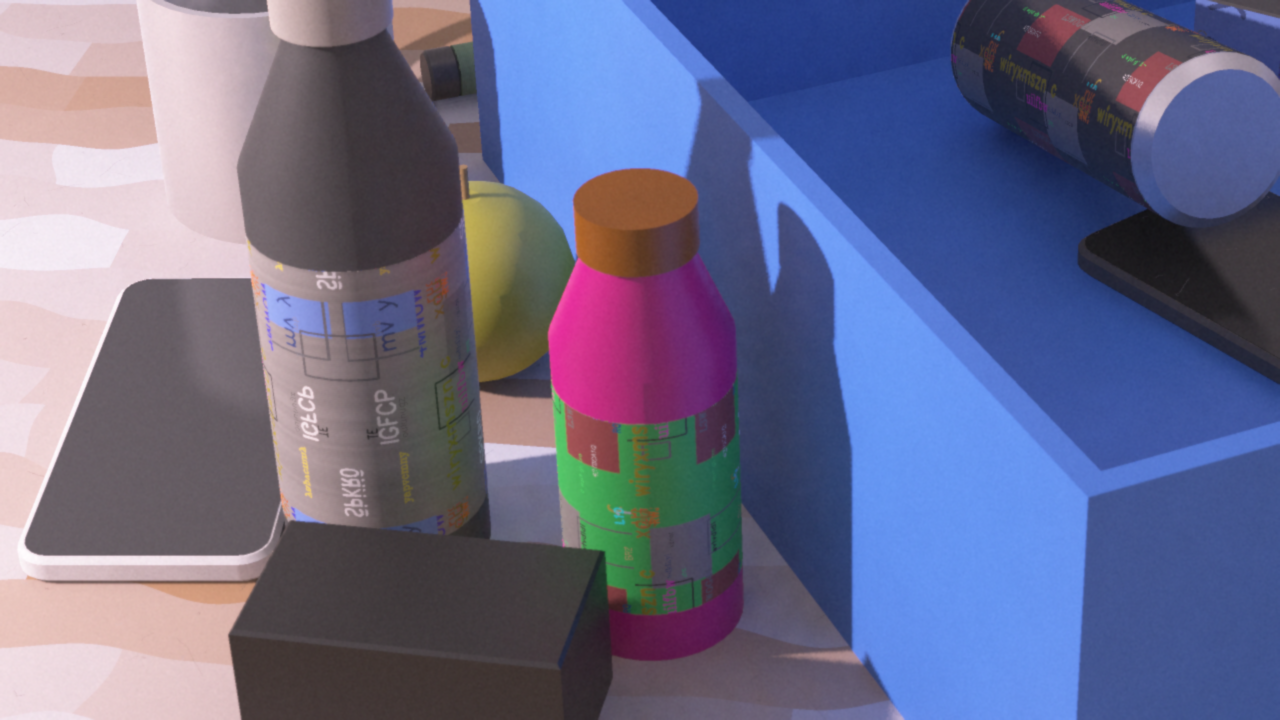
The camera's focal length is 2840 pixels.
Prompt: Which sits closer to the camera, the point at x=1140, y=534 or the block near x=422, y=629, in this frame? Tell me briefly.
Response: The closer one is the point at x=1140, y=534.

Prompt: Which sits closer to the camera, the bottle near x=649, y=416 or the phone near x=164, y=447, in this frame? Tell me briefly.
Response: The closer one is the bottle.

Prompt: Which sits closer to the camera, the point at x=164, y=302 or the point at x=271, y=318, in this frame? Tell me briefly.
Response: The closer one is the point at x=271, y=318.

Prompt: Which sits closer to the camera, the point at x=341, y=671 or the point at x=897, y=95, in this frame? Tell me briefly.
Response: The closer one is the point at x=341, y=671.

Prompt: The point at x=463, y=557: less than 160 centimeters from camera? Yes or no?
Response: Yes

